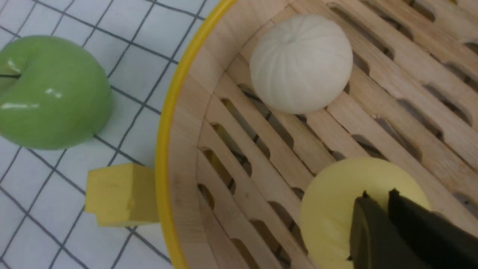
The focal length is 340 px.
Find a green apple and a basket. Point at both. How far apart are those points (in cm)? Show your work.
Green apple: pixel (55, 100), depth: about 21.6 cm
Basket: pixel (244, 153), depth: about 19.6 cm
Offset across the image: about 12.4 cm
Depth offset = 21.6 - 19.6 = 2.0 cm
Distance = sqrt(offset across the image^2 + depth offset^2) = sqrt(12.4^2 + 2.0^2) = 12.6 cm
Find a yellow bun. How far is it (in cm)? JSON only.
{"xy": [326, 239], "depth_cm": 12.3}
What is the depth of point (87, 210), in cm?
21.2
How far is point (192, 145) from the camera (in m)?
0.199
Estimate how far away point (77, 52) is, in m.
0.233
